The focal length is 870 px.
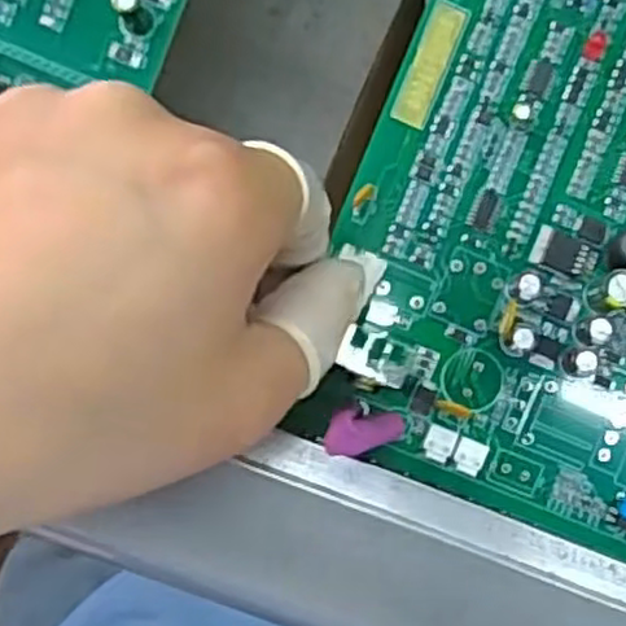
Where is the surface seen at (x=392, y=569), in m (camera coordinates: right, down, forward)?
(0.020, 0.066, 0.219)

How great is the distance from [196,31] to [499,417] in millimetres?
200

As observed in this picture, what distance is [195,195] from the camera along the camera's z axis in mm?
162

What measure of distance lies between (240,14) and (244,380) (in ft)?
0.706

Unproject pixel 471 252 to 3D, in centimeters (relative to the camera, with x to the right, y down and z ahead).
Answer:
(4.3, -1.6, 23.3)

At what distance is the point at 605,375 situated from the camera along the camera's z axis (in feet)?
0.744

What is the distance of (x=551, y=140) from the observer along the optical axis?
232mm

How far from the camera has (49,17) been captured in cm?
24.9

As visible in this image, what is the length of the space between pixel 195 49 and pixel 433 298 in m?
0.167

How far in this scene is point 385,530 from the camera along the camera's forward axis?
0.220 m

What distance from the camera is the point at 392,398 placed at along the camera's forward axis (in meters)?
0.233

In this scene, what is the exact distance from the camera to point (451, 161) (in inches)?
9.25

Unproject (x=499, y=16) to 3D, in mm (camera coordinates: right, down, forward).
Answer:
(50, -78, 236)

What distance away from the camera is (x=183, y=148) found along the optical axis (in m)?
0.163

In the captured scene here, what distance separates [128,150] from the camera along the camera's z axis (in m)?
0.162

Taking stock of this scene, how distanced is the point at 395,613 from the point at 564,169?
126 millimetres
